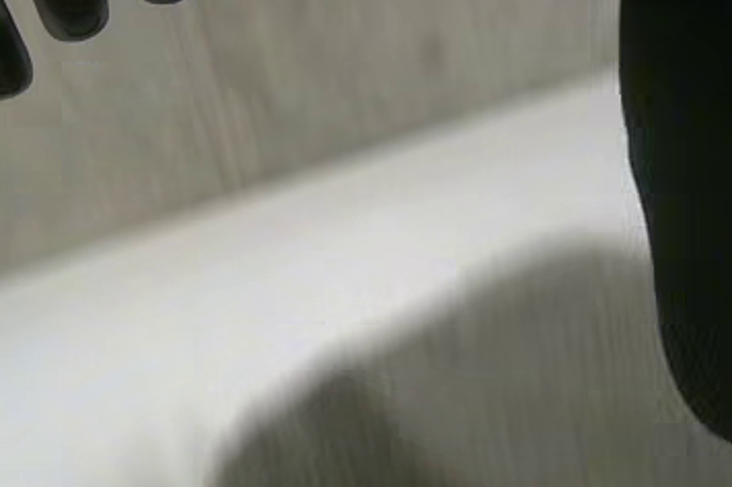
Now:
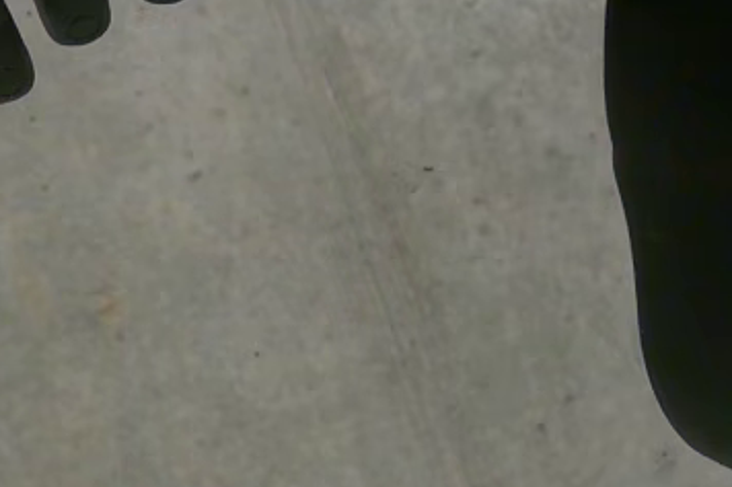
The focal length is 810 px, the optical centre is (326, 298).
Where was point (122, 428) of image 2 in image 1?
out of view
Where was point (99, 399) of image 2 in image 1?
out of view
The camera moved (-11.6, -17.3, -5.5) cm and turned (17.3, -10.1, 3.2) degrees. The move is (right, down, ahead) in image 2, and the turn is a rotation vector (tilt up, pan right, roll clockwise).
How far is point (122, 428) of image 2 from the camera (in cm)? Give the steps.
Match in image 1: out of view, so can't triangulate
Depth by eye ≈ 71.8 cm
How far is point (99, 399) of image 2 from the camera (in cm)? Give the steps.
Match in image 1: out of view, so can't triangulate
Depth by eye ≈ 71.5 cm
